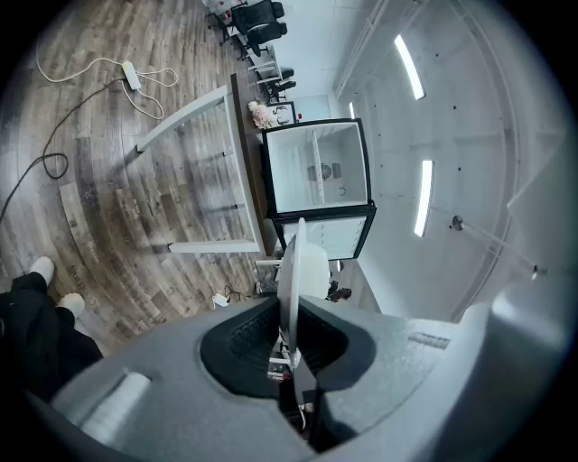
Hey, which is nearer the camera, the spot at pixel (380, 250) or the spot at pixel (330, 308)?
the spot at pixel (330, 308)
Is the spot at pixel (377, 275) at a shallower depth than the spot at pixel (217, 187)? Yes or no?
no
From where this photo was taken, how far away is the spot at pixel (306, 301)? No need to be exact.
0.1 m
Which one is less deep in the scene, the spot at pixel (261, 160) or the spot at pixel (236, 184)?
the spot at pixel (261, 160)
